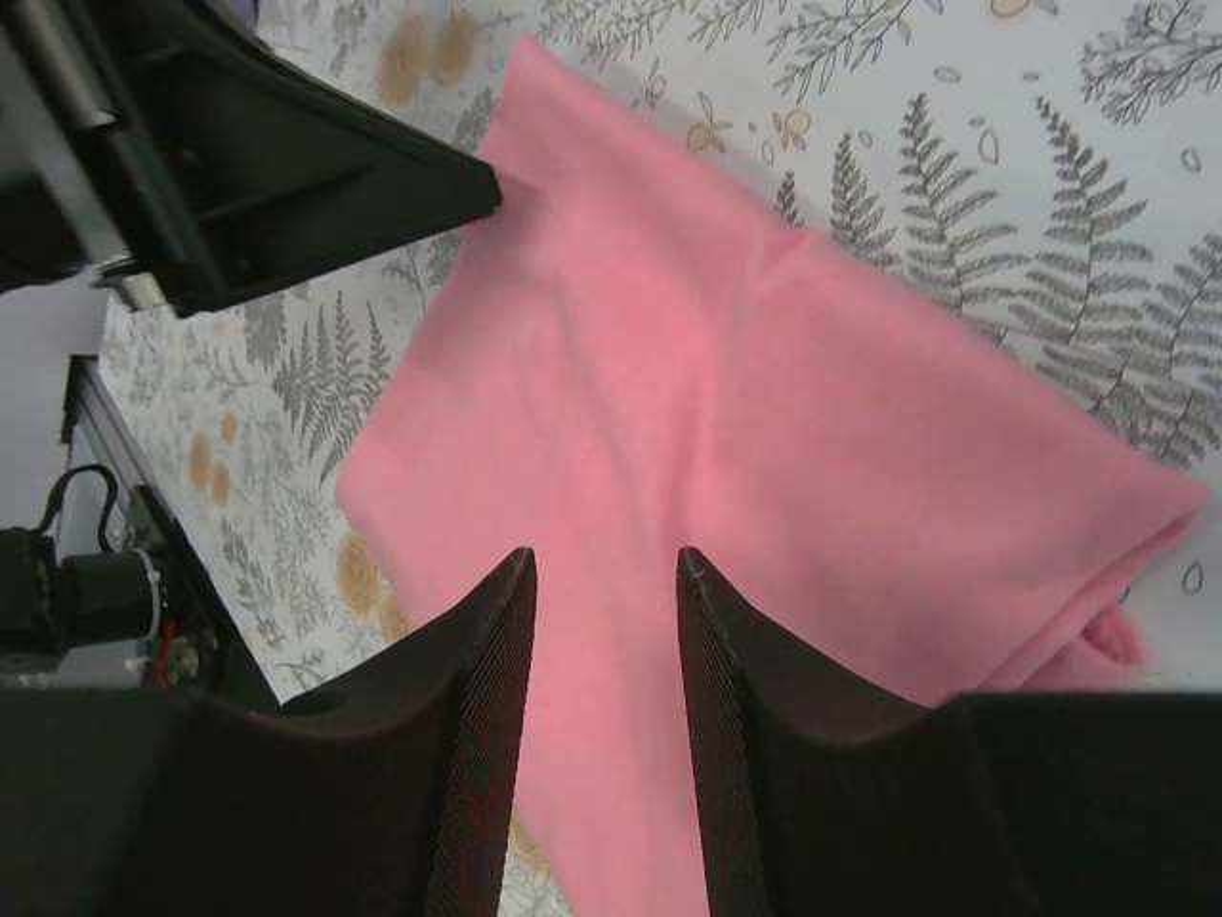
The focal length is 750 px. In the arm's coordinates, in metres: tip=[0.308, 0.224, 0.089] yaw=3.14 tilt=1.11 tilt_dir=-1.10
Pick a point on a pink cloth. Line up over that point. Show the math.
Pink cloth: at (646, 371)
Going straight down, the gripper lands at: (764, 549)
Gap right in the picture ≈ -0.039 m
Gap up in the picture ≈ 0.051 m
Picture right, in the arm's axes = (cos(yaw), sin(yaw)) = (cos(3.14), sin(3.14)) = (-1.000, 0.002)
Picture up, in the arm's axes = (-sin(yaw), cos(yaw)) = (-0.002, -1.000)
Move = gap right × picture right + gap up × picture up = -0.039 × (-1.000, 0.002) + 0.051 × (-0.002, -1.000) = (0.039, -0.051) m
Target = tip + move = (0.308, 0.224) + (0.039, -0.051) = (0.347, 0.173) m
Distance to move = √(0.039² + (-0.051)²) = 0.064 m
Lined up before moving (within 0.02 m)? 0.064 ≥ 0.02, so no
